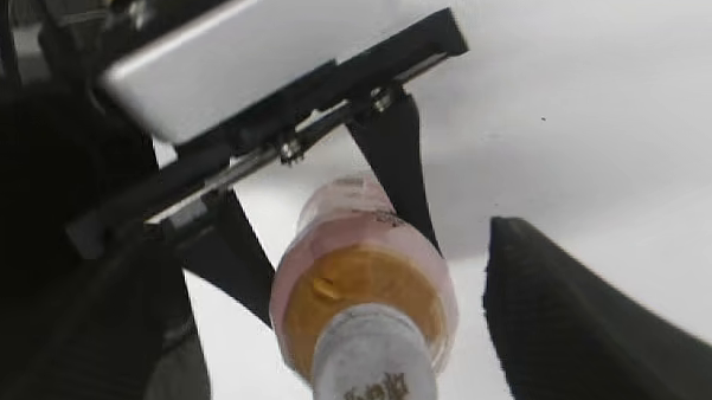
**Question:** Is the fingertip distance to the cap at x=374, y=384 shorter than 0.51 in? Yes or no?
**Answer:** no

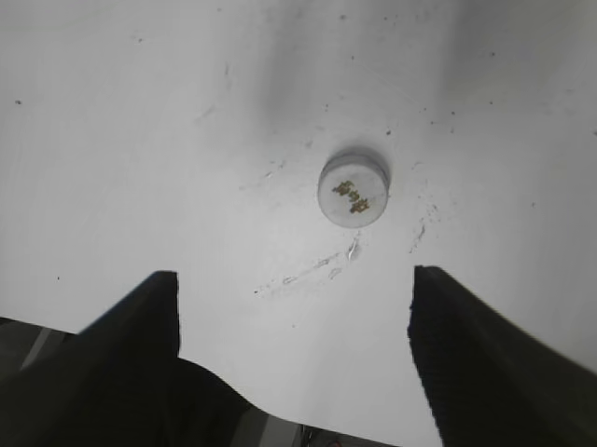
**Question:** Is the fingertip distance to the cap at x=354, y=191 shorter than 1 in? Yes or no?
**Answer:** no

